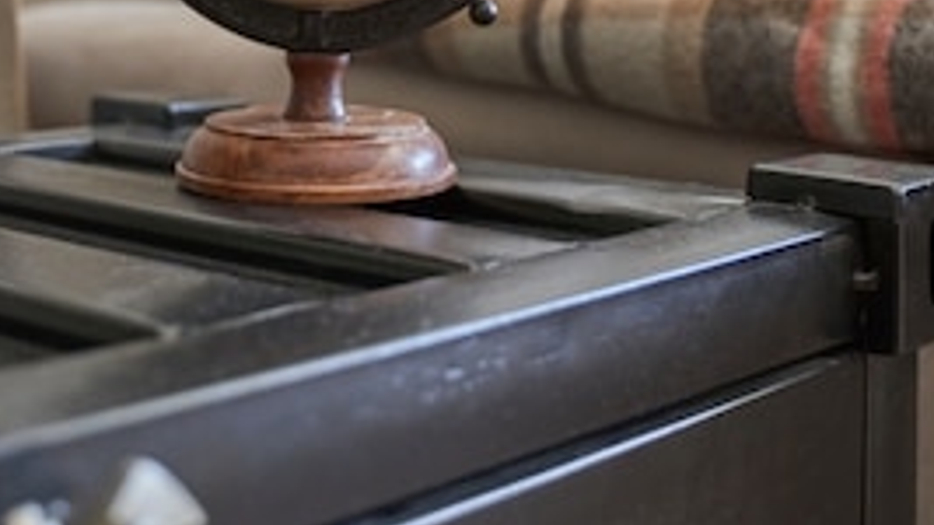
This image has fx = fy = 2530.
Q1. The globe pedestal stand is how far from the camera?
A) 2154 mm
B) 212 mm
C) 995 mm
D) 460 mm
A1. C) 995 mm

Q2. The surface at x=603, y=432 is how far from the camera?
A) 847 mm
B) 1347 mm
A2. A) 847 mm

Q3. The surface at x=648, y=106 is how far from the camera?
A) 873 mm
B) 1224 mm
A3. B) 1224 mm

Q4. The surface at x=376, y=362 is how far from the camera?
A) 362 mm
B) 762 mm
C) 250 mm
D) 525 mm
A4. B) 762 mm

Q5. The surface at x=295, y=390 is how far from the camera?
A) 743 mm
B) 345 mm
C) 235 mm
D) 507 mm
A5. A) 743 mm

